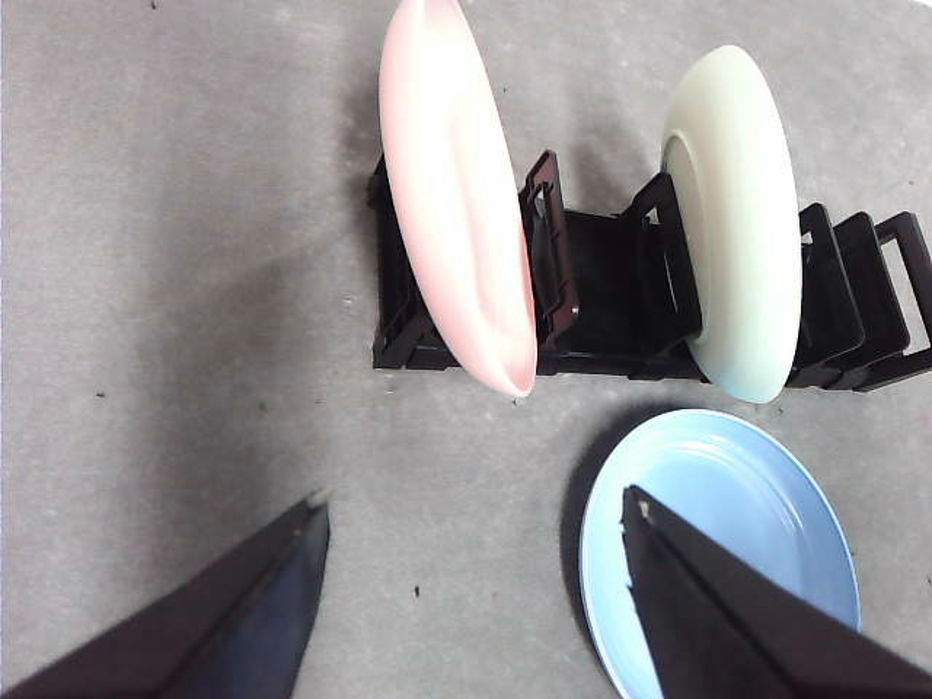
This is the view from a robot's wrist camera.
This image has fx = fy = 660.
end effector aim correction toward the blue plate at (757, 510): 0.180 metres right, 0.176 metres down
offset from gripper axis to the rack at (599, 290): 0.080 metres right, 0.046 metres down
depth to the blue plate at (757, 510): 0.429 metres
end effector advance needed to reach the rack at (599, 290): 0.322 metres
